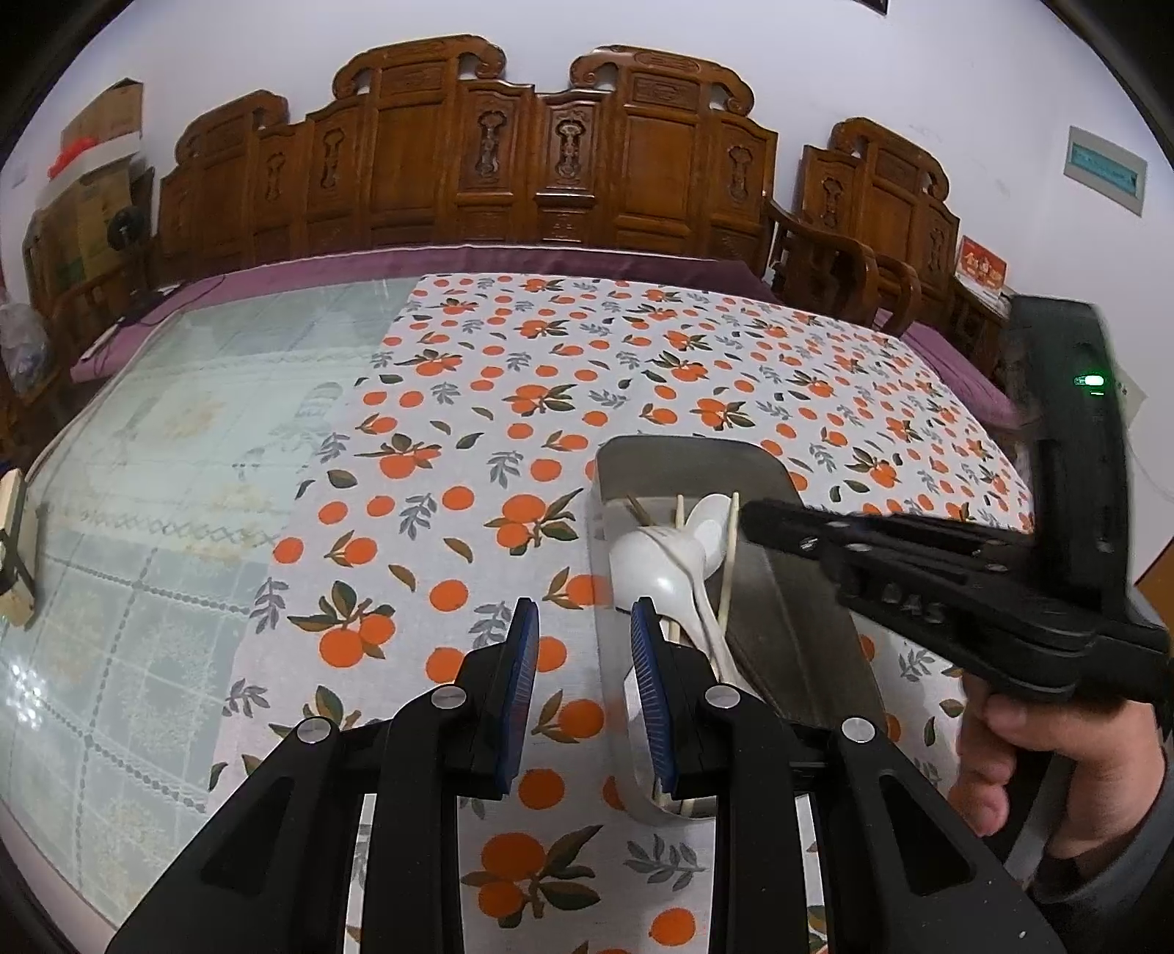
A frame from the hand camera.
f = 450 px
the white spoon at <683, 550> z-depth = 24 cm.
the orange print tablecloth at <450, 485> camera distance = 30 cm.
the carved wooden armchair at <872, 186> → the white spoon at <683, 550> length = 153 cm.
